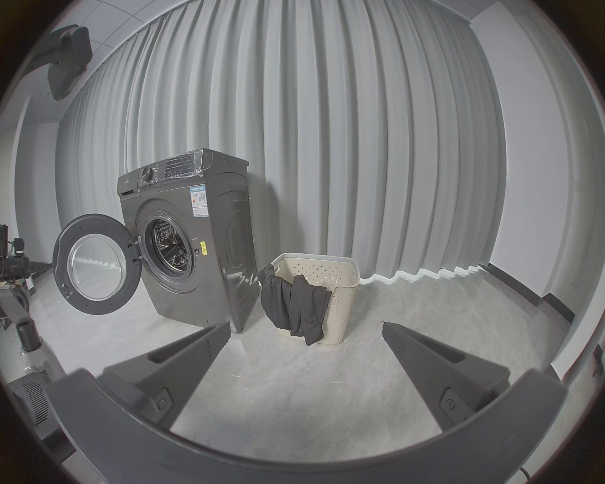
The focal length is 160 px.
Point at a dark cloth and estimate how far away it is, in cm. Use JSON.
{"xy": [297, 306], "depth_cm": 58.3}
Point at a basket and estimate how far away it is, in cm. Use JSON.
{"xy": [337, 274], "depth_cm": 81.7}
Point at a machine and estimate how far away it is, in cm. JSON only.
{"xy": [186, 229], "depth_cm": 56.4}
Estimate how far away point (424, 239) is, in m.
1.067
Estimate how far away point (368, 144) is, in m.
0.904
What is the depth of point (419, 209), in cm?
101.4
